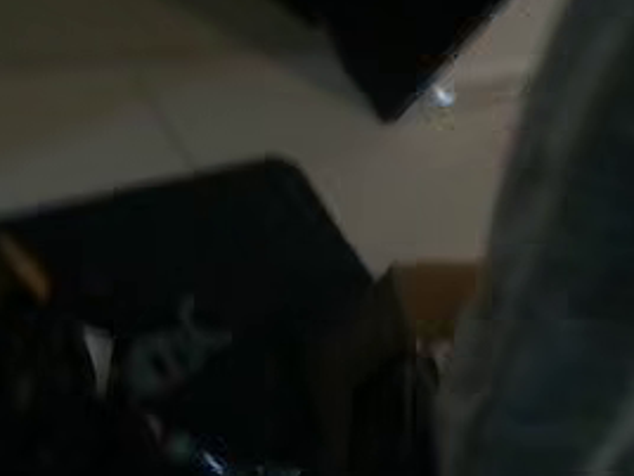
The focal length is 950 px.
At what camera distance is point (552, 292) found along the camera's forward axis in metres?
0.055

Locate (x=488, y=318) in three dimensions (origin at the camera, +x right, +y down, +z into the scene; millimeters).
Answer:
(11, 5, 58)

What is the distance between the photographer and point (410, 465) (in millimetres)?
72

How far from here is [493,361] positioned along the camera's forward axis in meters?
0.058

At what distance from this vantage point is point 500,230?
0.057m

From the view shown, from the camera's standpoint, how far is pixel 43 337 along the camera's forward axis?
51.6cm

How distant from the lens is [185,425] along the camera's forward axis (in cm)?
59.9

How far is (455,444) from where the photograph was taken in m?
0.065

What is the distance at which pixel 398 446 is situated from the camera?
0.074 metres

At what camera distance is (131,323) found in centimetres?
62.5
